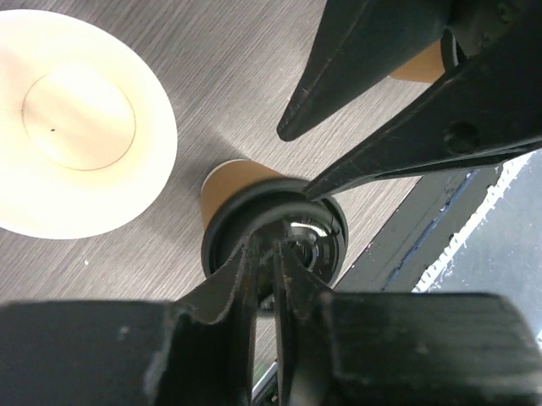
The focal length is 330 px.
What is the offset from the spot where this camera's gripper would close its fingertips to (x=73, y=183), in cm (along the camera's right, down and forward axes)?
(-11.1, -3.0, 4.1)

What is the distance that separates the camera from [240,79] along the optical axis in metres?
0.255

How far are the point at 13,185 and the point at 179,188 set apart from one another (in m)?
0.123

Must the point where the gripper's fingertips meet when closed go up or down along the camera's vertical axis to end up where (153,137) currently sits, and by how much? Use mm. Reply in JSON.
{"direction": "up", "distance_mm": 53}

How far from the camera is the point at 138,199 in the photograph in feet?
0.495

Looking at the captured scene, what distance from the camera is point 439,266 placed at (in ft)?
1.362

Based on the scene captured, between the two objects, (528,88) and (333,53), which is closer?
(528,88)

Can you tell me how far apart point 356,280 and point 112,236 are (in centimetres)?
25.2

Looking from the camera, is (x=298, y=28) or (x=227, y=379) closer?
(x=227, y=379)

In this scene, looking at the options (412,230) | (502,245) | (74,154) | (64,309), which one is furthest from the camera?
(502,245)

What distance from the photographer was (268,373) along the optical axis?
35.7cm

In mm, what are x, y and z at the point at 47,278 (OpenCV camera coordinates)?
(-165, 54, 241)

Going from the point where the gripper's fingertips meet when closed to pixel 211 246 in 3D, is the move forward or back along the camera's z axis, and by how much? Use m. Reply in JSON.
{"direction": "forward", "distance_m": 0.031}

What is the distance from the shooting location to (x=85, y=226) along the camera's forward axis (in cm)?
14.3

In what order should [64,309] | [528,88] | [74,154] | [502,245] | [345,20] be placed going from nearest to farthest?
[64,309] → [528,88] → [345,20] → [74,154] → [502,245]

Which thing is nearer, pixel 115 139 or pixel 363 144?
pixel 363 144

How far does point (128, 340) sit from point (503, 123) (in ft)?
0.256

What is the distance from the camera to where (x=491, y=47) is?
6.4cm

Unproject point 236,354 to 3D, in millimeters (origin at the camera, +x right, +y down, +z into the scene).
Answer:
(-8, 34, 75)

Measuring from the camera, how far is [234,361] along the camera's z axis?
7.0 centimetres

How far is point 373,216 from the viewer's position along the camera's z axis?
13.81 inches

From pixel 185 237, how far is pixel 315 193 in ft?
0.539

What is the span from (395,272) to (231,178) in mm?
261

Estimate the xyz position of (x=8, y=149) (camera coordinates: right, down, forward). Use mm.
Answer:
(-133, -28, 166)

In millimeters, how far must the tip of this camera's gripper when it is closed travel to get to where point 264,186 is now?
41

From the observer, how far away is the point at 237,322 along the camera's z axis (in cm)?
7.7

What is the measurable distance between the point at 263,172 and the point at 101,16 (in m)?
0.143
